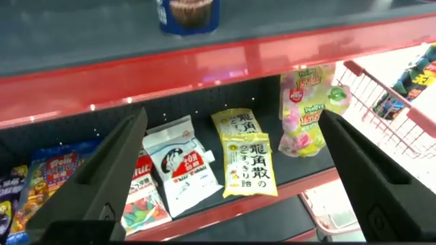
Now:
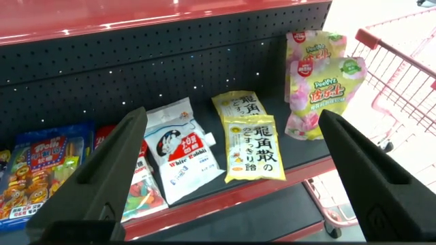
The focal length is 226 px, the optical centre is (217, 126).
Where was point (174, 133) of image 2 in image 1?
[176, 151]
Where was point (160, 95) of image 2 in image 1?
[164, 114]
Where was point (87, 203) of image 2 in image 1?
on the gripper
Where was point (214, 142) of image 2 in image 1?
[213, 159]
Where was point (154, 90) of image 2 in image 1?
[159, 109]
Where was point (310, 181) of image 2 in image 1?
[304, 192]
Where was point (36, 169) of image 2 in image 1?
[52, 184]
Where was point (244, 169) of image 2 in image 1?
[241, 185]
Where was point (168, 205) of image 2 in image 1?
[172, 217]
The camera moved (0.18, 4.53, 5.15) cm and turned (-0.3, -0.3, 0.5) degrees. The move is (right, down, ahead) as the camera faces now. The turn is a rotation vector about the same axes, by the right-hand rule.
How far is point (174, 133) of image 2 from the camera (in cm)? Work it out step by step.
In image 1: (176, 151)
Lens distortion: small
Corrected for the turn = (176, 151) rotated by (0.3, 0.3, -0.5) degrees = (177, 150)
Shift in y = 150 - 133 = 17 px
Pixels from centre = 150 - 126 = 24 px
Depth = (focal length · move down - pixels from centre · move ahead) / shift = (226 · 4.53 - 24 · 5.15) / 17 = (1023.78 - 123.6) / 17 = 900.18 / 17 = 53.0 cm
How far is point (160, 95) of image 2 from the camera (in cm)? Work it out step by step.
In image 1: (164, 114)
Lens distortion: small
Corrected for the turn = (164, 114) rotated by (0.3, 0.3, -0.5) degrees = (165, 113)
Shift in y = 113 - 95 = 18 px
Pixels from centre = 113 - 126 = -13 px
Depth = (focal length · move down - pixels from centre · move ahead) / shift = (226 · 4.53 - (-13) · 5.15) / 18 = (1023.78 - (-66.95)) / 18 = 1090.73 / 18 = 60.6 cm
